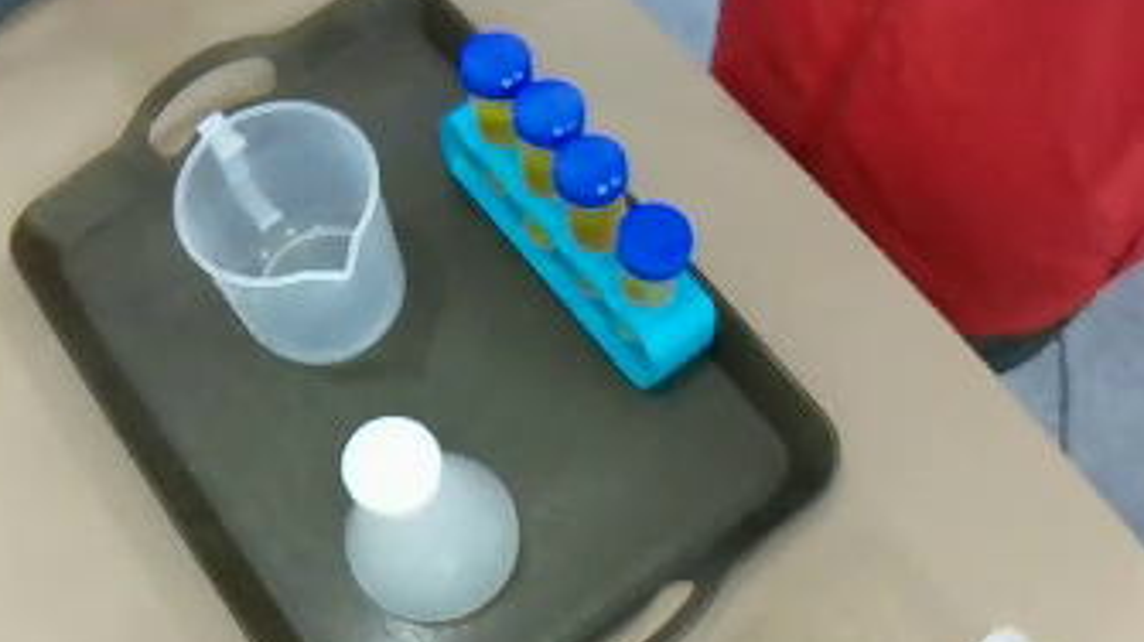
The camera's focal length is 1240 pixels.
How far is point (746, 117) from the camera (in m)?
0.674
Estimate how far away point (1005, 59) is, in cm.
53.0
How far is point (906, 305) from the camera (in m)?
0.630
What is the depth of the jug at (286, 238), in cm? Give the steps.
Real size ~ 13.1 cm
Opposite edges: (255, 107), (316, 363)
Apparent size = sqrt((316 - 255)**2 + (363 - 107)**2) = 263 px
Distance = focal length * real size / apparent size = 1240 * 13.1 / 263 = 61.8 cm
